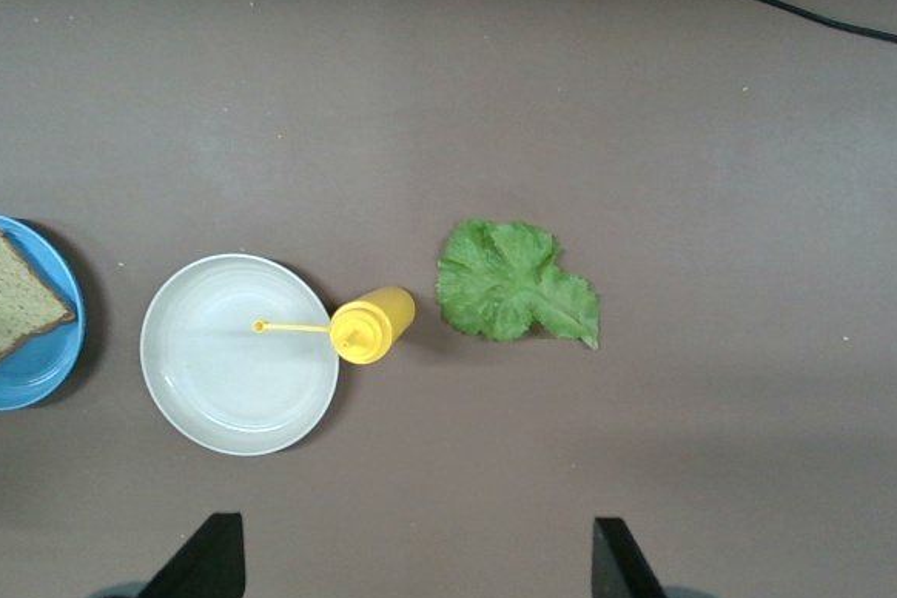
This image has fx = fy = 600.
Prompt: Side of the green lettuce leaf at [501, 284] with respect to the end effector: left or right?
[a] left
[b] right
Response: b

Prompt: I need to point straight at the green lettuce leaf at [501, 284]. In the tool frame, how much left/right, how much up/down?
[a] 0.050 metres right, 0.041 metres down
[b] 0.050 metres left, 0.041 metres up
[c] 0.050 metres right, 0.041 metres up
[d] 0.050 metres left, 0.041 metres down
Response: c

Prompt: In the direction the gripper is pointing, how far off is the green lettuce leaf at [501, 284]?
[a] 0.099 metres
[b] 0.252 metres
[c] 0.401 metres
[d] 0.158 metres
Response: c

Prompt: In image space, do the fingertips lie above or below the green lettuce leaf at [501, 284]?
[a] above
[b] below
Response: b

